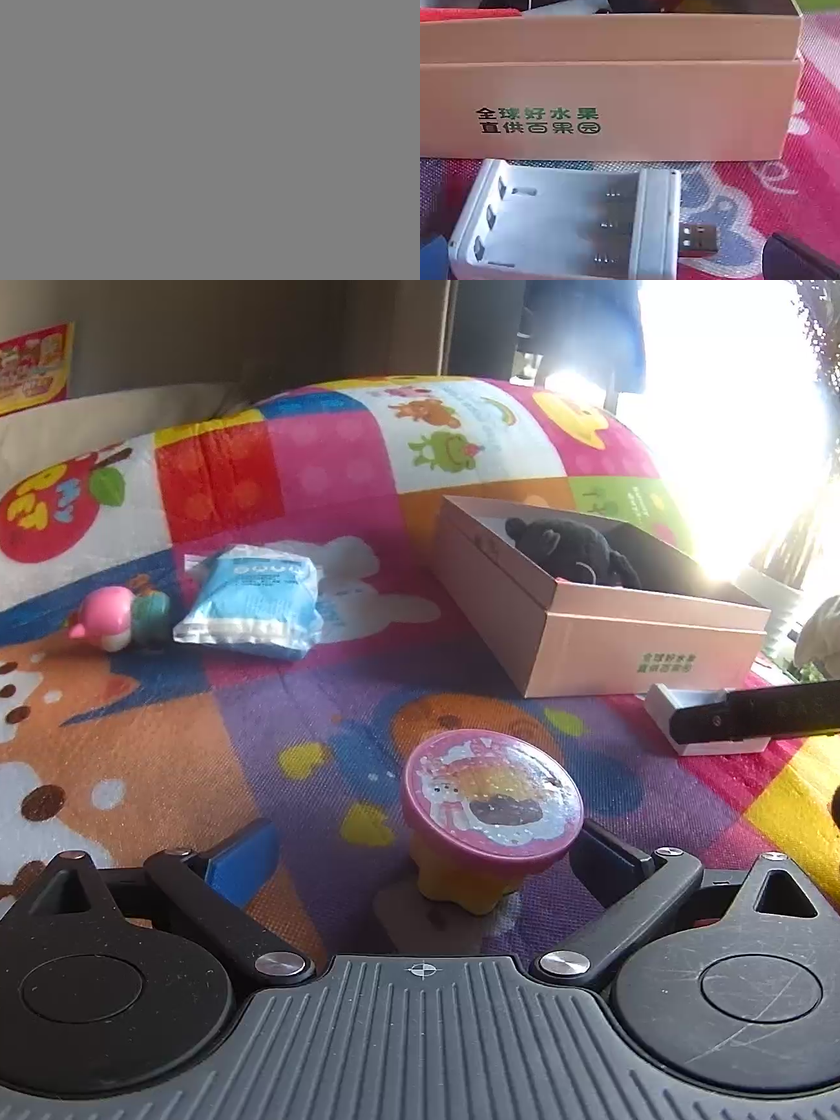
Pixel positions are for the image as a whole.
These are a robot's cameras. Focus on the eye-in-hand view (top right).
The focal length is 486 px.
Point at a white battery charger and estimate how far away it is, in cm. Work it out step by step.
Position in the image: (571, 234)
Opposite edges: (456, 225), (715, 239)
Apparent span = sqrt((715 - 456)**2 + (239 - 225)**2) = 259 px
Physical span ~ 9.1 cm
Distance from the camera = focal length * physical span / apparent span = 486 * 9.1 / 259 = 17.1 cm
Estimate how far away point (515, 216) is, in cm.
16.9
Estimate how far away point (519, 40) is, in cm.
16.6
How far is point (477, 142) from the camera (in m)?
0.20
